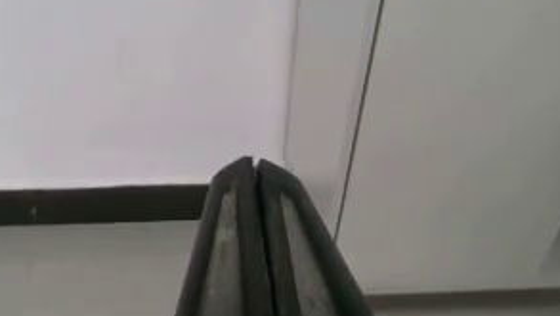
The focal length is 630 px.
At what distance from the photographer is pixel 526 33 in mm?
458

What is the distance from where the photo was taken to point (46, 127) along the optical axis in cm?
72.3

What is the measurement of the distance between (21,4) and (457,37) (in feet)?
1.411

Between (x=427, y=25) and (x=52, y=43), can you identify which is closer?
(x=427, y=25)

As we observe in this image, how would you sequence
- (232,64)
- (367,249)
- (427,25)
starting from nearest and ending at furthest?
(427,25)
(367,249)
(232,64)

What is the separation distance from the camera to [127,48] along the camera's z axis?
67.8 cm

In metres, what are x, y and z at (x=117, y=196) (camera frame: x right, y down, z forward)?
(-0.213, 0.049, 0.799)

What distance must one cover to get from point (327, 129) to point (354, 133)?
0.057 meters

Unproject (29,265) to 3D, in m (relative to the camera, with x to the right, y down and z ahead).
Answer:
(-0.318, 0.135, 0.756)

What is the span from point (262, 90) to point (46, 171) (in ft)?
0.942

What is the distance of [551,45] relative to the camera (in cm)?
46.8

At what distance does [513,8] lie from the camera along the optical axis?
44.4 cm

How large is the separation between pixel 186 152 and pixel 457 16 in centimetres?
42.1

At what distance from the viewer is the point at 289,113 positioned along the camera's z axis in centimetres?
73.7

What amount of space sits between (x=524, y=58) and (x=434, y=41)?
7.1 cm

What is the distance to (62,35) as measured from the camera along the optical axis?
656mm

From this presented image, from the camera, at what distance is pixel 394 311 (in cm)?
73.4

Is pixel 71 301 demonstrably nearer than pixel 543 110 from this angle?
No

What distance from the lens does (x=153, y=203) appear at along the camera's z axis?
81.5 cm

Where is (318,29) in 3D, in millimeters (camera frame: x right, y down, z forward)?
(31, -112, 568)

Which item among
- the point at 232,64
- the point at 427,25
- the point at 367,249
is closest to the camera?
the point at 427,25

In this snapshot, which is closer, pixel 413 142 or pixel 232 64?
pixel 413 142

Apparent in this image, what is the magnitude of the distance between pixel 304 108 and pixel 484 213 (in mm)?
195
